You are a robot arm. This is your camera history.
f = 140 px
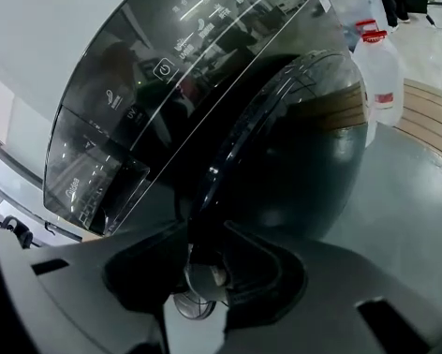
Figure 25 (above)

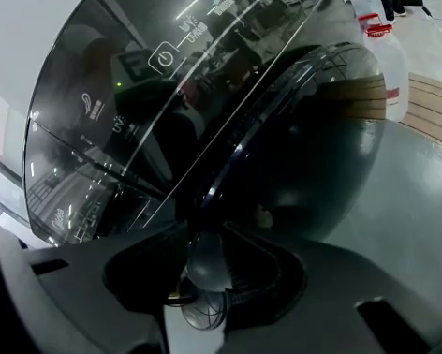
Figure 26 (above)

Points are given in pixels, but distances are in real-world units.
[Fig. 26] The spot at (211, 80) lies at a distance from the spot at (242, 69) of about 0.02 m.
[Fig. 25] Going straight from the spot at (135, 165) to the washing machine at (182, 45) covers 0.13 m.
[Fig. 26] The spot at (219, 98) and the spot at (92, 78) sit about 0.08 m from each other.
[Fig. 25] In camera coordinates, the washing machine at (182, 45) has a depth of 0.09 m.
